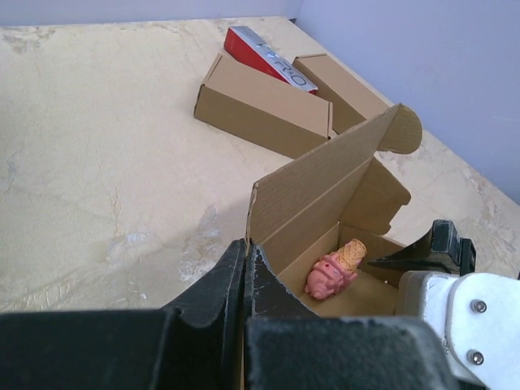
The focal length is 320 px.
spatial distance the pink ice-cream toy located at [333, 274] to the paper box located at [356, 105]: 0.308 metres
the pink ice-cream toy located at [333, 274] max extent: 0.077 metres
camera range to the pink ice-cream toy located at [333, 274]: 0.305 metres
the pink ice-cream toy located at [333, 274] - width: 0.037 metres
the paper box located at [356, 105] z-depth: 0.503 metres
